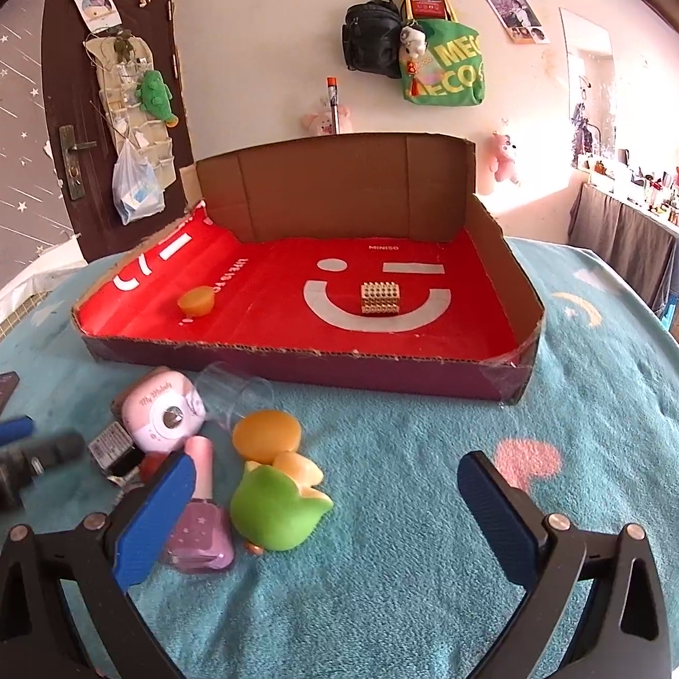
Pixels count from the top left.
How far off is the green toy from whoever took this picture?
Its depth is about 12.2 centimeters.

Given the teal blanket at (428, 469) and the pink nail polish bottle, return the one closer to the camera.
The pink nail polish bottle is the nearer one.

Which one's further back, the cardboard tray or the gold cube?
It would be the gold cube.

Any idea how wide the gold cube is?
I'd say 3.1 centimeters.

